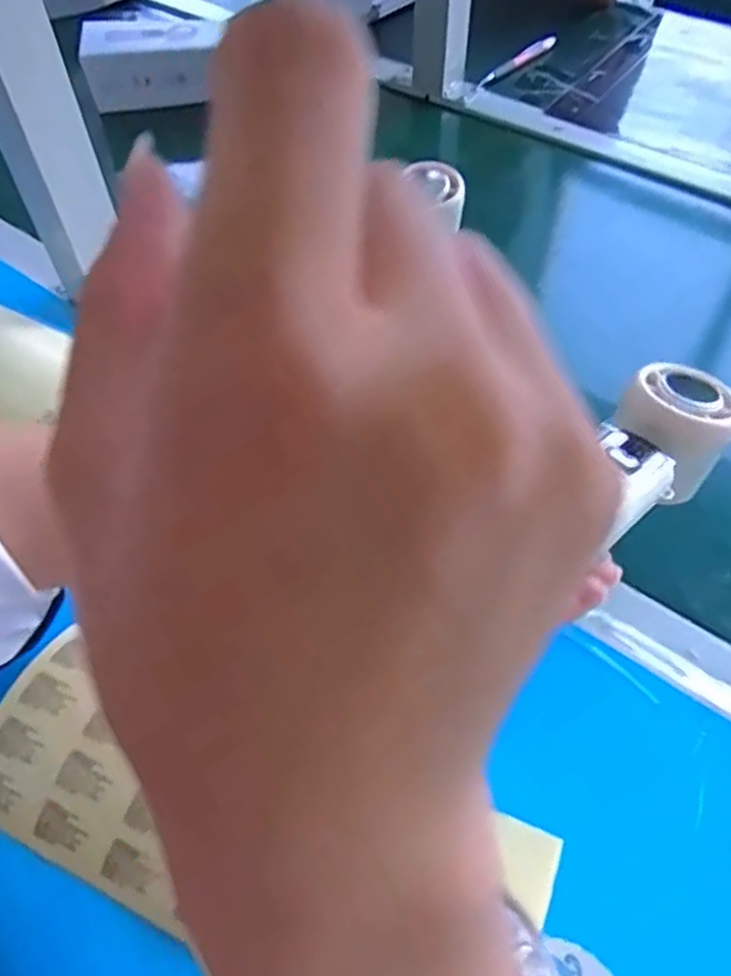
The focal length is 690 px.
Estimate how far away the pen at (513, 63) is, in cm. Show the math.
Opposite edges: (477, 85), (557, 39)
Real size across the view ≈ 10.2 cm
Size in pixels = √((557 − 477)² + (85 − 39)²) = 92 px
Depth = focal length × real size / size in pixels = 690 × 10.2 / 92 = 76.5 cm
